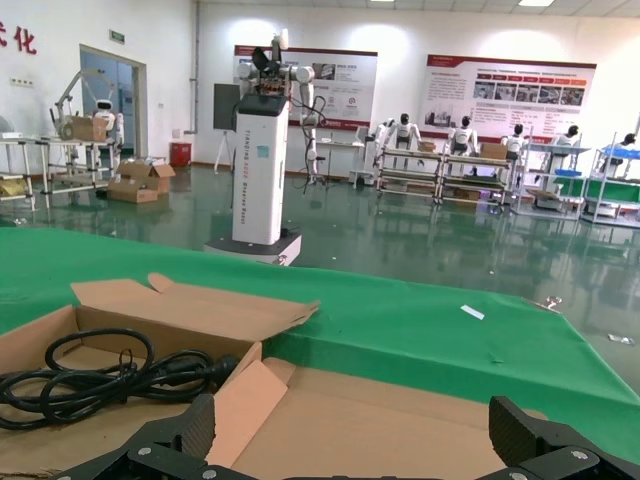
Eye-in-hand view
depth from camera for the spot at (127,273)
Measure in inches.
~28.7 in.
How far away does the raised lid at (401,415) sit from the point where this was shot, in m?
~0.405 m.
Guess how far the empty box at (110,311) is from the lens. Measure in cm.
~48.3 cm.
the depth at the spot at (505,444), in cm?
~13.5 cm.
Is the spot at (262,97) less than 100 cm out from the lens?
No.
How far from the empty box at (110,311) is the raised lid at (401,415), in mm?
~366 mm.
